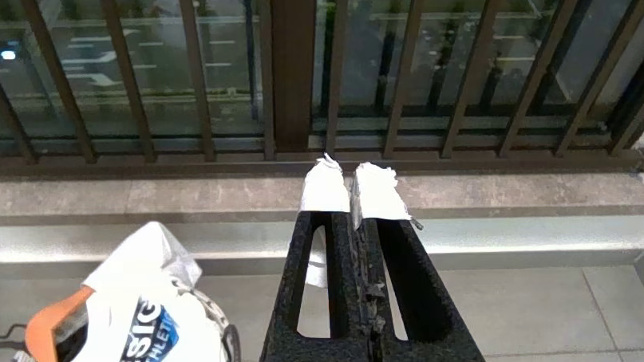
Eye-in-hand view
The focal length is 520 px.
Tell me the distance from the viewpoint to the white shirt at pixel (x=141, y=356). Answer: 0.79 m
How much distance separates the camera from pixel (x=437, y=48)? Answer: 0.96 m
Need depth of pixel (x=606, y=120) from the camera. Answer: 1.16 m
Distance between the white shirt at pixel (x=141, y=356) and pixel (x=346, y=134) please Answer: 0.59 m
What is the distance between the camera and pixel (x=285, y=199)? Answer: 1.10 m
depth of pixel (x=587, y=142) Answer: 1.16 m
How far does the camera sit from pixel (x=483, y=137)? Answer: 1.13 m
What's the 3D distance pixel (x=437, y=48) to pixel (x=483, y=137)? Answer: 0.26 m
